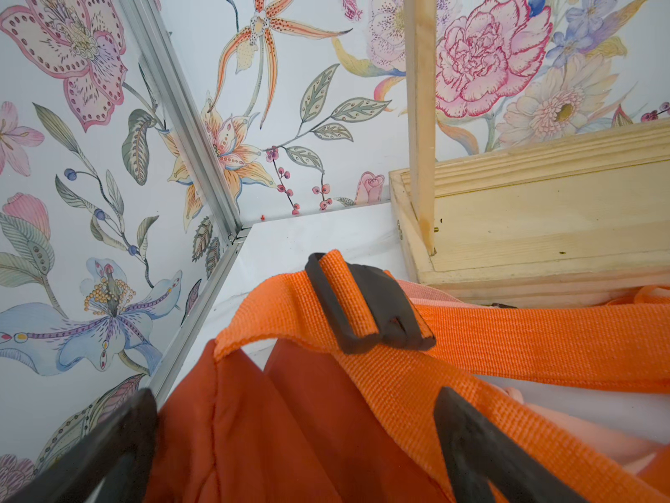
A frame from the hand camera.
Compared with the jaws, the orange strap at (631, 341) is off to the right.
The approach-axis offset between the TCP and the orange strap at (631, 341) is 3 centimeters.
